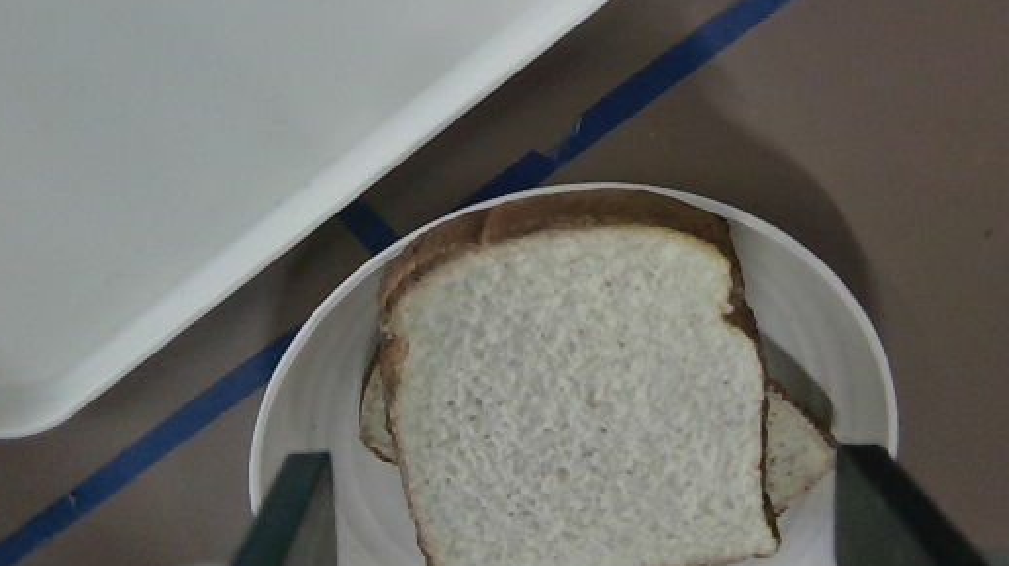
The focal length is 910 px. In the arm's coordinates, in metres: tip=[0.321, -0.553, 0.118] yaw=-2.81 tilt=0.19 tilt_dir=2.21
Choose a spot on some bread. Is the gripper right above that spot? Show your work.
Bread: pixel (575, 369)
Going straight down, the gripper lands at: (540, 287)
Offset right in the picture ~ 0.010 m
Offset up in the picture ~ -0.024 m
Picture right, in the arm's axes = (cos(yaw), sin(yaw)) = (cos(-2.81), sin(-2.81)) = (-0.946, -0.326)
Picture up, in the arm's axes = (-sin(yaw), cos(yaw)) = (0.326, -0.946)
Move = offset right * picture right + offset up * picture up = 0.010 * (-0.946, -0.326) + (-0.024) * (0.326, -0.946) = (-0.017, 0.019) m
Goal = tip + move = (0.321, -0.553) + (-0.017, 0.019) = (0.304, -0.534) m
Distance to move = sqrt((-0.017)**2 + 0.019**2) = 0.025 m
Lined up (within 0.02 m)? 0.025 >= 0.02, so no
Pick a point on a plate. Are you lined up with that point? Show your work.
Plate: pixel (817, 333)
Going straight down, the gripper lands at: (540, 287)
Offset right in the picture ~ 0.089 m
Offset up in the picture ~ -0.035 m
Picture right, in the arm's axes = (cos(yaw), sin(yaw)) = (cos(-2.81), sin(-2.81)) = (-0.946, -0.326)
Picture up, in the arm's axes = (-sin(yaw), cos(yaw)) = (0.326, -0.946)
Move = offset right * picture right + offset up * picture up = 0.089 * (-0.946, -0.326) + (-0.035) * (0.326, -0.946) = (-0.096, 0.004) m
Goal = tip + move = (0.321, -0.553) + (-0.096, 0.004) = (0.225, -0.549) m
Distance to move = sqrt((-0.096)**2 + 0.004**2) = 0.096 m
Lined up (within 0.02 m)? 0.096 >= 0.02, so no
